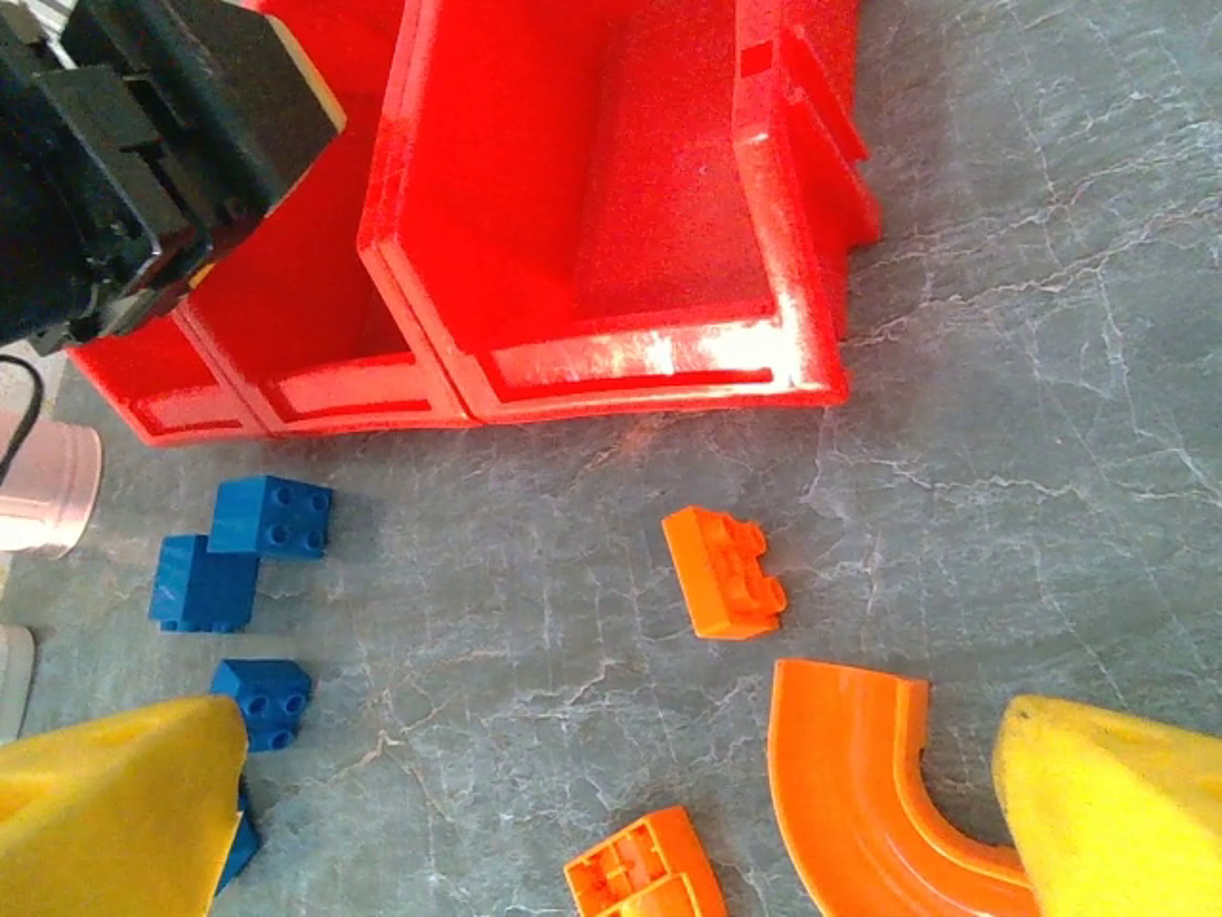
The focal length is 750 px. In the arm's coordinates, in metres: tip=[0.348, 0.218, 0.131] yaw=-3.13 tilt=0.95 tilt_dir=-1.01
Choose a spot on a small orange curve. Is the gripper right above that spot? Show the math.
Small orange curve: pixel (871, 845)
Going straight down, the gripper lands at: (877, 712)
Error right in the image: about -0.004 m
Error up in the image: about -0.028 m
Image right, in the arm's axes = (cos(yaw), sin(yaw)) = (cos(-3.13), sin(-3.13)) = (-1.000, -0.012)
Image up, in the arm's axes = (-sin(yaw), cos(yaw)) = (0.012, -1.000)
Move = error right * image right + error up * image up = -0.004 * (-1.000, -0.012) + (-0.028) * (0.012, -1.000) = (0.004, 0.028) m
Target = tip + move = (0.348, 0.218) + (0.004, 0.028) = (0.352, 0.246) m
Length of the move = sqrt(0.004^2 + 0.028^2) = 0.028 m
Lined up (within 0.02 m)? 0.028 >= 0.02, so no
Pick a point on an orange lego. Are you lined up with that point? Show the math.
Orange lego: pixel (736, 602)
Going straight down, the gripper lands at: (877, 712)
Error right in the image: about -0.027 m
Error up in the image: about 0.025 m
Image right, in the arm's axes = (cos(yaw), sin(yaw)) = (cos(-3.13), sin(-3.13)) = (-1.000, -0.012)
Image up, in the arm's axes = (-sin(yaw), cos(yaw)) = (0.012, -1.000)
Move = error right * image right + error up * image up = -0.027 * (-1.000, -0.012) + 0.025 * (0.012, -1.000) = (0.027, -0.025) m
Target = tip + move = (0.348, 0.218) + (0.027, -0.025) = (0.375, 0.193) m
Length of the move = sqrt(0.027^2 + (-0.025)^2) = 0.037 m
Lined up (within 0.02 m)? 0.037 >= 0.02, so no
